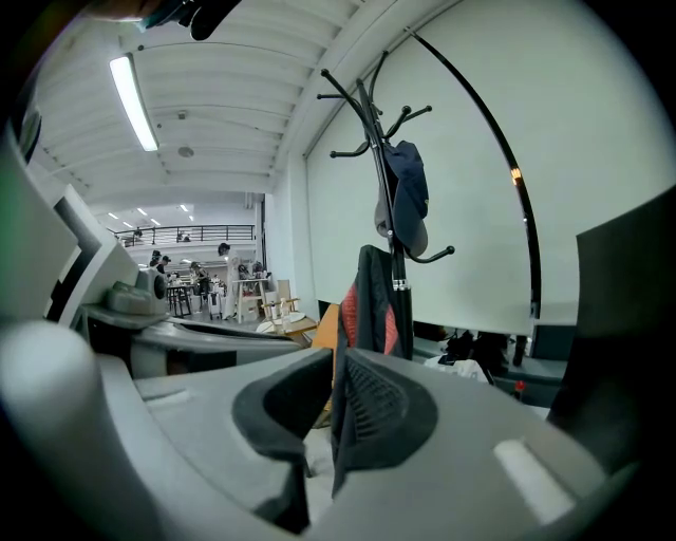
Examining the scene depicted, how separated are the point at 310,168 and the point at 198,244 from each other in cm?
539.2

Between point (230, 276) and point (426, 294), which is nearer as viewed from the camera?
point (426, 294)

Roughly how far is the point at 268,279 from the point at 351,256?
2472mm

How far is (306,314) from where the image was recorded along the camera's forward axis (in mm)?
1777

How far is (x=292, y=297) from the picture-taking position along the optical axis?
194.5 centimetres

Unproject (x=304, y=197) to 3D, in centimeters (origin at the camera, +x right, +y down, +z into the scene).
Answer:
(-42.0, -86.6, 181.1)

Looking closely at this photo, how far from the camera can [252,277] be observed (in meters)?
2.901

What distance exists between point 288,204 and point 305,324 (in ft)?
4.595

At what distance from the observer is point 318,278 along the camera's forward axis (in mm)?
1700

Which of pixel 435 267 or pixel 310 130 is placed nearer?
pixel 435 267

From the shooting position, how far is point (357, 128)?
3.235 ft

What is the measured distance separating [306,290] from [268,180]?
7.541ft

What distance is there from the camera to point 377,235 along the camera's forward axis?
36.65 inches

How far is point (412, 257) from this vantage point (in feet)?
1.178

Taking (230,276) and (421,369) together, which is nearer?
(421,369)

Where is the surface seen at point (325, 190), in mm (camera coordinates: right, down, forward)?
(-132, -753, 1447)

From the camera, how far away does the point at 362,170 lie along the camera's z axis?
3.253ft

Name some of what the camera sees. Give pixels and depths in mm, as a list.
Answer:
- garment (371, 301): 247 mm
- dark cap (405, 196): 286 mm
